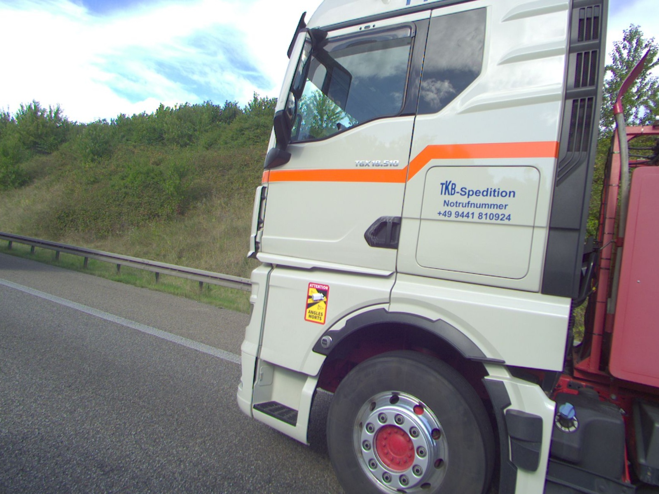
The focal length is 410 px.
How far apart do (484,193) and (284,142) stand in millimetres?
1411

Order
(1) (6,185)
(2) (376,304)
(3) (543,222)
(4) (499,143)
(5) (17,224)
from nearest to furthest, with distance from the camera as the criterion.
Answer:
(3) (543,222)
(4) (499,143)
(2) (376,304)
(5) (17,224)
(1) (6,185)

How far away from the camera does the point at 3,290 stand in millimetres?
8251

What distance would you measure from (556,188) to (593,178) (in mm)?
158

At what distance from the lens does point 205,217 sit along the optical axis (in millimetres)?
21143

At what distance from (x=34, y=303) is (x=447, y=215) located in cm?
799

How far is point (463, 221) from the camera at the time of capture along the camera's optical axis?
7.32ft

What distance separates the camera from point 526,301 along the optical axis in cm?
206

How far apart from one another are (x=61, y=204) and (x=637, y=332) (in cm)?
2858

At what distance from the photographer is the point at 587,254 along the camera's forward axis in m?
1.93

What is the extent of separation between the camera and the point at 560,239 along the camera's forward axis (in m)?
2.01

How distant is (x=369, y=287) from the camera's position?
8.22ft

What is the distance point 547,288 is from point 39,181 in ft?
141

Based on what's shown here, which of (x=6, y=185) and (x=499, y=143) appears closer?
(x=499, y=143)

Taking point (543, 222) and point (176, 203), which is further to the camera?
point (176, 203)

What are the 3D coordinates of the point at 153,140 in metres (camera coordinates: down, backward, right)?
(-10.20, -41.13, -17.56)

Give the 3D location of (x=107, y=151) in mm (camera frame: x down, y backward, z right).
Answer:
(-8173, -36443, -19655)

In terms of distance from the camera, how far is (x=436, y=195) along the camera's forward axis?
7.69 feet

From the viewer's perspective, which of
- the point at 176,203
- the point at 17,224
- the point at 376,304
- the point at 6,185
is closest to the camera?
the point at 376,304

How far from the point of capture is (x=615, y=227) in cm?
240

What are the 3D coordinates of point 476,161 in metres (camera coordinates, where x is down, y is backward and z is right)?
(-0.45, -2.23, 0.81)

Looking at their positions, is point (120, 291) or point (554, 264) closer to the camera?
point (554, 264)

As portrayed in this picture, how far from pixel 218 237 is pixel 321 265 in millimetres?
16618
